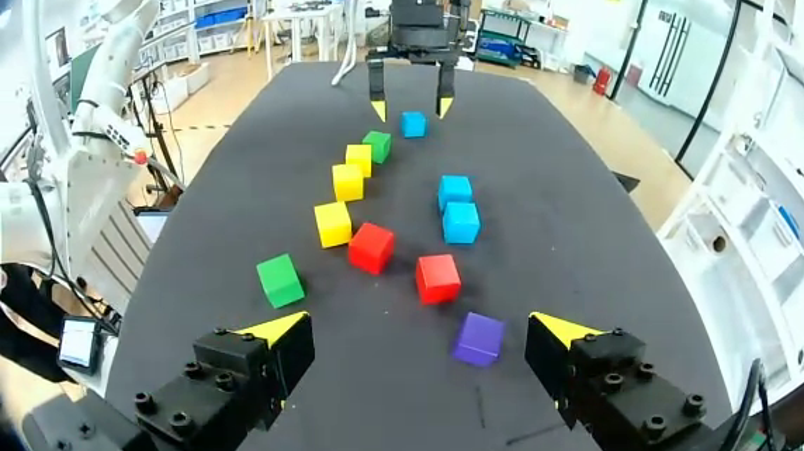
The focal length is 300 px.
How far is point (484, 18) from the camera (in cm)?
359.9
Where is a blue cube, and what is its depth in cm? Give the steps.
Position in the image: (460, 215)
Edges: (461, 203), (461, 243)
Span in the image = 243 − 203 = 40 px
Real span ≈ 4.1 cm
Depth = focal length × real span / span in the image = 300 × 4.1 / 40 = 30.8 cm
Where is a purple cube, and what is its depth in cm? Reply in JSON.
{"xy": [480, 342], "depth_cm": 19.8}
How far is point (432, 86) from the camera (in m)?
0.61
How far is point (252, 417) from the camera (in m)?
0.05
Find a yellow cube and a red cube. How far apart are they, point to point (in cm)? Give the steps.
Yellow cube: at (332, 217), depth ≈ 26.5 cm
Red cube: at (439, 283), depth ≈ 23.2 cm
Offset across the image ≈ 11.0 cm
Depth offset = 26.5 − 23.2 = 3.3 cm
Straight-line distance = √(offset across the image² + depth offset²) = √(11.0² + 3.3²) = 11.5 cm
